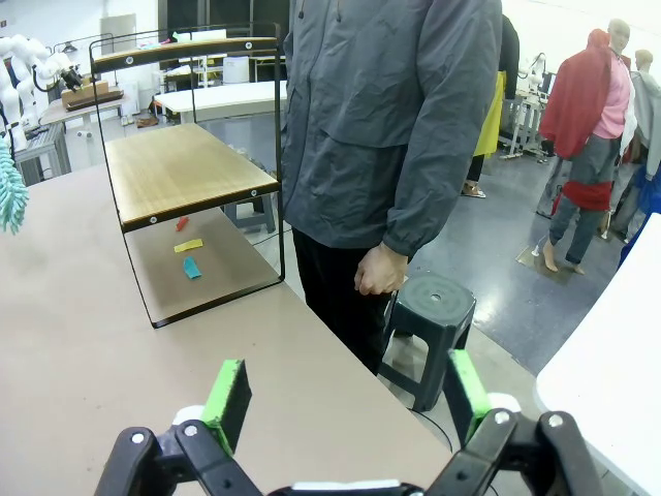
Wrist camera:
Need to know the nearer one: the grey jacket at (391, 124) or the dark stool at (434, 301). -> The grey jacket
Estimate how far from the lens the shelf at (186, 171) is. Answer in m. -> 0.494 metres
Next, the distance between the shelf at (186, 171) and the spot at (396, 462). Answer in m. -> 0.457 metres
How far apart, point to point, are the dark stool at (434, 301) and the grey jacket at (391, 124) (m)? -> 0.813 metres
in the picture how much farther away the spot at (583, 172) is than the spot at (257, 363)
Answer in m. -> 1.382 metres
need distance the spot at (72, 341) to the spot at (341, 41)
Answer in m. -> 0.613 metres
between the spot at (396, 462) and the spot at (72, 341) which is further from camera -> The spot at (72, 341)
